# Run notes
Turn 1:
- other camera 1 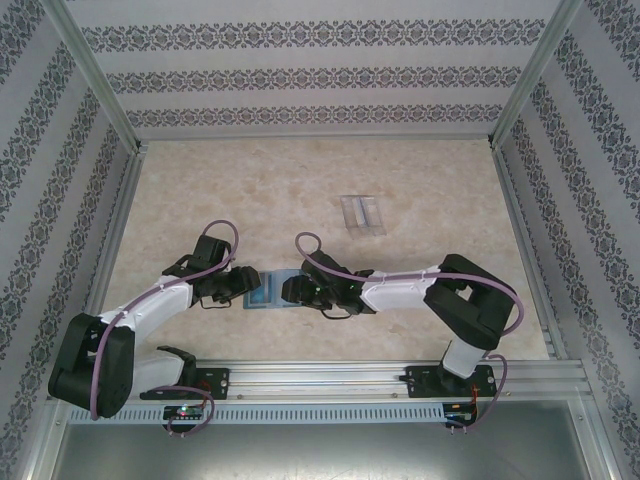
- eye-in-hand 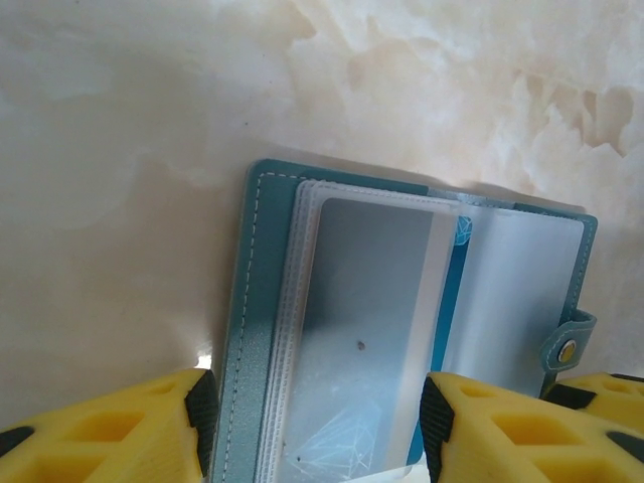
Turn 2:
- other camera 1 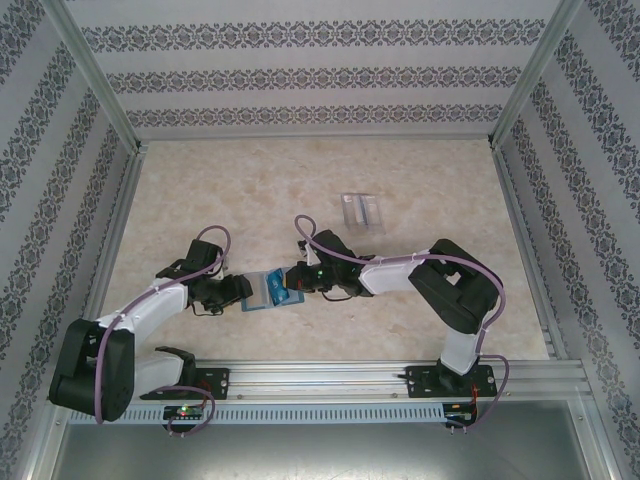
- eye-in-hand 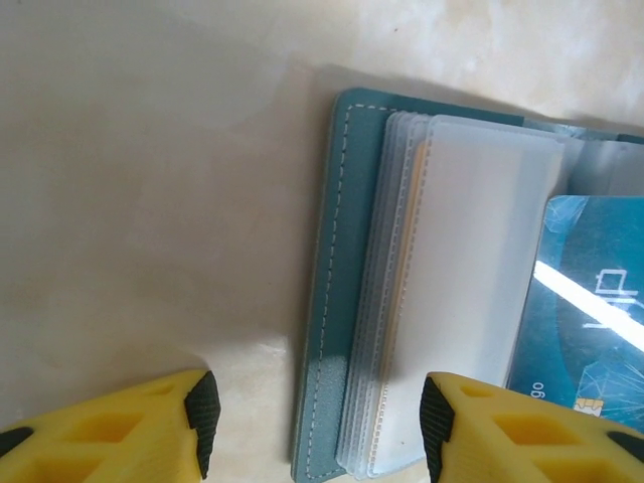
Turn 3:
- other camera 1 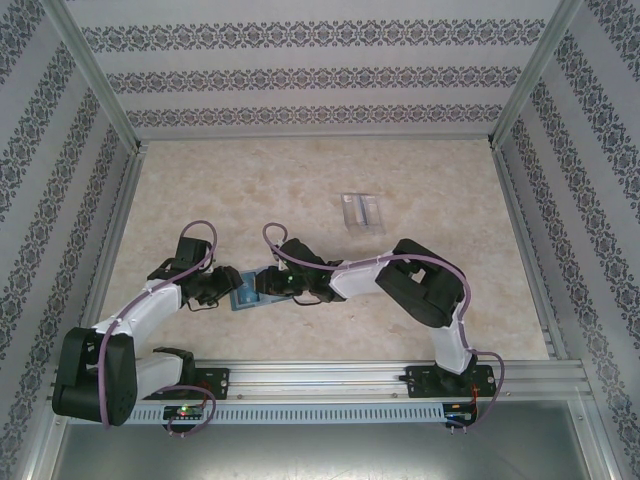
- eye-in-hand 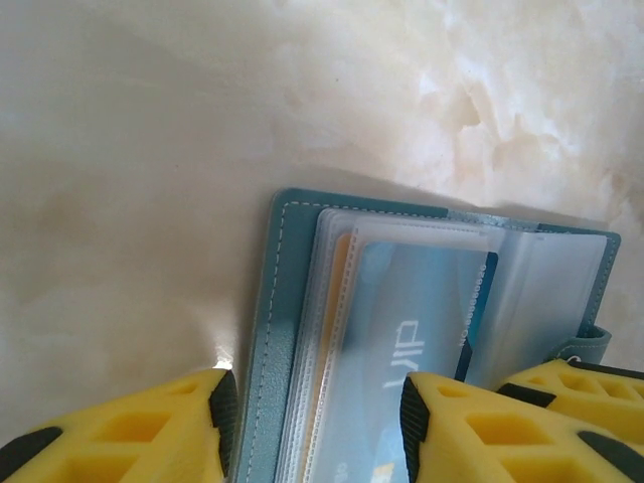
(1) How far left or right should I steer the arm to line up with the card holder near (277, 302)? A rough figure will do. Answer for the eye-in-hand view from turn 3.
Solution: Laterally, the card holder near (277, 302) lies away from the gripper tips by 10mm to the left.
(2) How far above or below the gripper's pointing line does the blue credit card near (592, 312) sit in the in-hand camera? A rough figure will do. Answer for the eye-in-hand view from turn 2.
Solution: Aligning the fingers with the blue credit card near (592, 312), as seen in the wrist camera, takes a vertical move of 1mm up.
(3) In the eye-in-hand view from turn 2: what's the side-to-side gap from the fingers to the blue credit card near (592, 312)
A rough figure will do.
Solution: The arm's lateral step to align the jaws with the blue credit card near (592, 312) is 84mm to the right.
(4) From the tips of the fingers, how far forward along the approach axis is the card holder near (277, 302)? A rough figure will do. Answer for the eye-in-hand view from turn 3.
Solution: The gripper's remaining advance to be level with the card holder near (277, 302) is 13mm.
